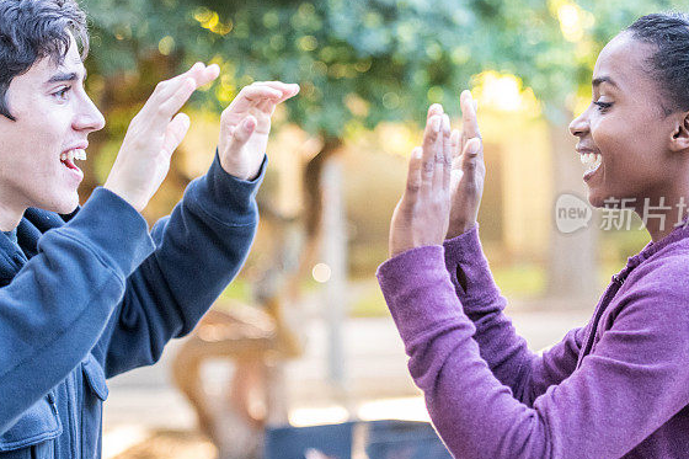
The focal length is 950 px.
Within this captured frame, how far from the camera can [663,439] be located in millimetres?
1139

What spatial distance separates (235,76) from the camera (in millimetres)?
3651

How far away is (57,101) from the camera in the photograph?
135 centimetres

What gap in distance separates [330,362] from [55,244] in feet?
22.5

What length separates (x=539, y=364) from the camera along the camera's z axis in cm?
141

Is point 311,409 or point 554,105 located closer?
point 554,105

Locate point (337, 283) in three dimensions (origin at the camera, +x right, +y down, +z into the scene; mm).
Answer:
(-53, 424, 7496)

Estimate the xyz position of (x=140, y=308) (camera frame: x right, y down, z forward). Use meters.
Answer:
(-0.33, 0.13, 1.57)

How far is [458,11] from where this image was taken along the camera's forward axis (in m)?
3.50

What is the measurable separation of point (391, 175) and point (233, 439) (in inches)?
213

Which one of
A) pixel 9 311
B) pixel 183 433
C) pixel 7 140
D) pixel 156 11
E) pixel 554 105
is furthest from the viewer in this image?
pixel 183 433

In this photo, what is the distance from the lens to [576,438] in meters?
1.04

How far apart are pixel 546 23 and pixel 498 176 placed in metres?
6.56

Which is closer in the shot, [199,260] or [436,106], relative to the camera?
[436,106]

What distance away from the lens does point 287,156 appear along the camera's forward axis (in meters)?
10.1

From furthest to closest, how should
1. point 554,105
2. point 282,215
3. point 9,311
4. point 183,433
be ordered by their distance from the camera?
1. point 183,433
2. point 282,215
3. point 554,105
4. point 9,311

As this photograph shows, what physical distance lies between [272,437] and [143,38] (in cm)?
167

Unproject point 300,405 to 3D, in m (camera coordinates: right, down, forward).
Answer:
(-0.35, 1.41, 7.68)

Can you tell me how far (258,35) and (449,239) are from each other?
2.41 meters

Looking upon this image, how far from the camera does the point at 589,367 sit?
108 centimetres

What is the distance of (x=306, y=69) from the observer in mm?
3721

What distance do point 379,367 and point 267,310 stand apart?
4.50 meters
